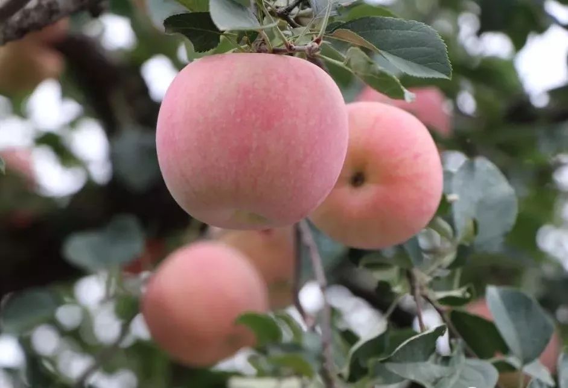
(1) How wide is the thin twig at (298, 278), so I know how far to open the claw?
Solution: 0.004 m
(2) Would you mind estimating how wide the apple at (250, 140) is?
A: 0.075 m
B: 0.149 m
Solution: A
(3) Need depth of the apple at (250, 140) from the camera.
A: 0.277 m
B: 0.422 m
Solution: B
